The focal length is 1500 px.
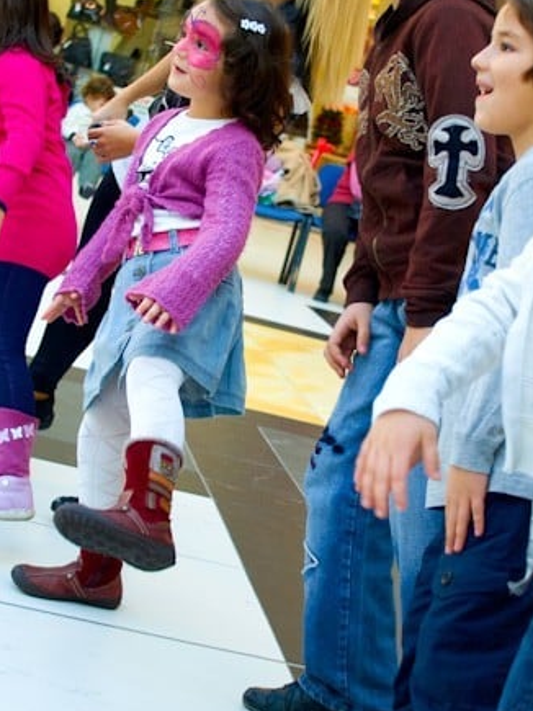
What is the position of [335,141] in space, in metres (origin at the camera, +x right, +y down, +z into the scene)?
(0.79, -2.43, 17.04)

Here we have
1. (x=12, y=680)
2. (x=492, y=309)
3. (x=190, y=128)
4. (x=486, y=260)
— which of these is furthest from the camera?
(x=190, y=128)

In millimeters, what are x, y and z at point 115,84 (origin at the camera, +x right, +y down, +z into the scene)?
(-1407, -2525, 13928)

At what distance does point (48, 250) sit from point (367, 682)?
4.38 ft

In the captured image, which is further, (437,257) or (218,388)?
(218,388)

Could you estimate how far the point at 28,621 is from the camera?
2892mm

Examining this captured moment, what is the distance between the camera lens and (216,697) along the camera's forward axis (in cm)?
281

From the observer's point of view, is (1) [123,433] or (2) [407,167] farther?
(1) [123,433]

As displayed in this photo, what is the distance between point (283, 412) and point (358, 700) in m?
3.28

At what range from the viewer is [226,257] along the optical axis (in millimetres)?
2826

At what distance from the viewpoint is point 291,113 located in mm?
3172

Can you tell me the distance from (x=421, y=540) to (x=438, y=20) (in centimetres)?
87

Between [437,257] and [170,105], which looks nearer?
[437,257]

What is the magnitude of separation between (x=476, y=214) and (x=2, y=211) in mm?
1290

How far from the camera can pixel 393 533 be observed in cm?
254

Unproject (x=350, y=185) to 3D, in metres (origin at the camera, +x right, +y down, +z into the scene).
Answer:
(0.57, -1.15, 10.17)

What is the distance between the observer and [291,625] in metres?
3.39

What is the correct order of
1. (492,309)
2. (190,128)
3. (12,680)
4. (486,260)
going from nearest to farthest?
(492,309) < (486,260) < (12,680) < (190,128)

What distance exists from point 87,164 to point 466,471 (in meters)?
10.5

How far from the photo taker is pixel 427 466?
153 centimetres

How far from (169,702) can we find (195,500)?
5.10 ft

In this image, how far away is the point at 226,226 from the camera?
9.39 ft

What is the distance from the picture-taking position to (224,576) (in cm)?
360
